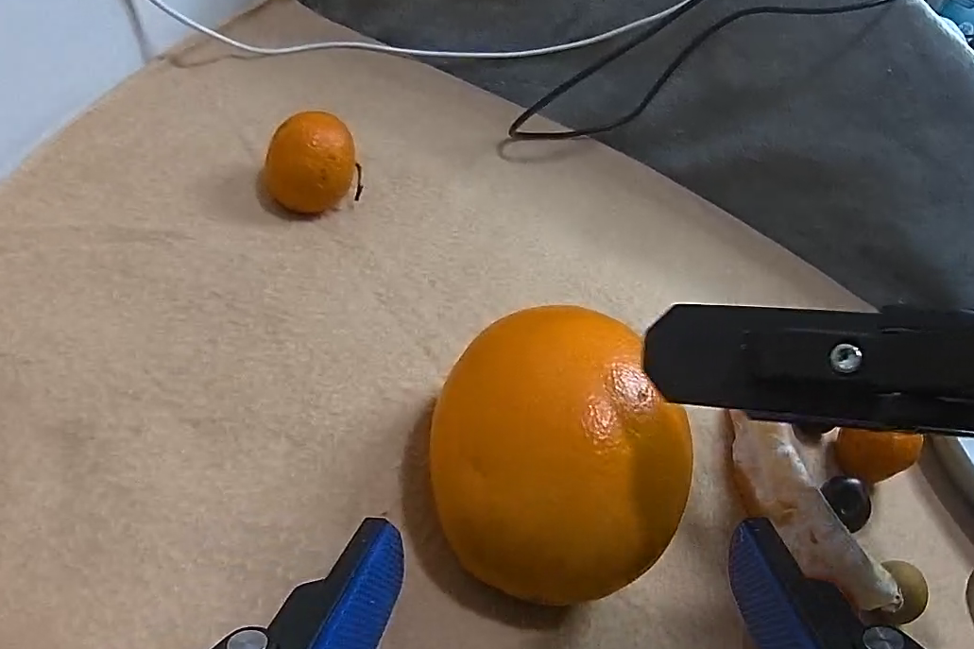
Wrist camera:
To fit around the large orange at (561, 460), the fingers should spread 5.9 cm.
